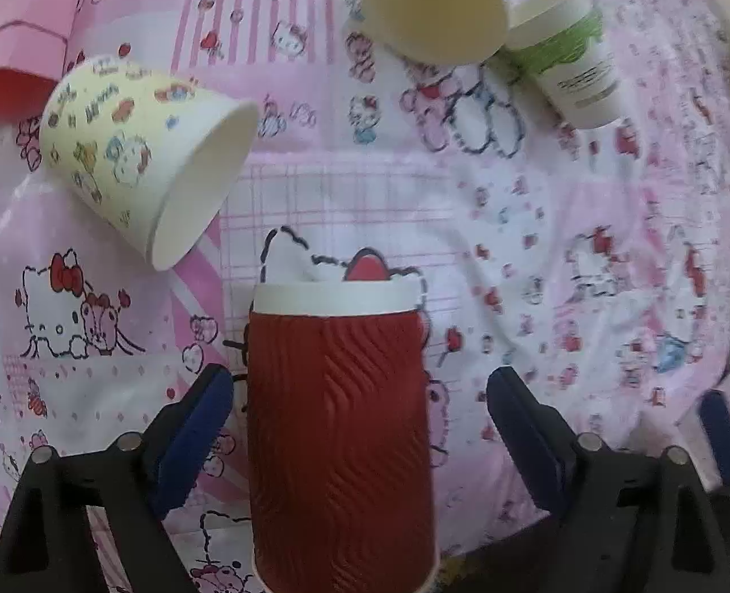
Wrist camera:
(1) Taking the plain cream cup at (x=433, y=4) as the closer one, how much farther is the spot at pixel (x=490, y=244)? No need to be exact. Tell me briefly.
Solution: I'd say 7 centimetres.
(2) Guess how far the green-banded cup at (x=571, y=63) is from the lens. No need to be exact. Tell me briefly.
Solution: The green-banded cup at (x=571, y=63) sits about 13 centimetres away.
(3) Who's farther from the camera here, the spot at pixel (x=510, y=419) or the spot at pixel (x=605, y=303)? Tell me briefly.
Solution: I'd go with the spot at pixel (x=605, y=303).
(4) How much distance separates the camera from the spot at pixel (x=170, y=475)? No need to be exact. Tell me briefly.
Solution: It's about 7 centimetres away.
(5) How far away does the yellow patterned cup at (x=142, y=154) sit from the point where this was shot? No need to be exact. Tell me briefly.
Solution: 8 centimetres or so.
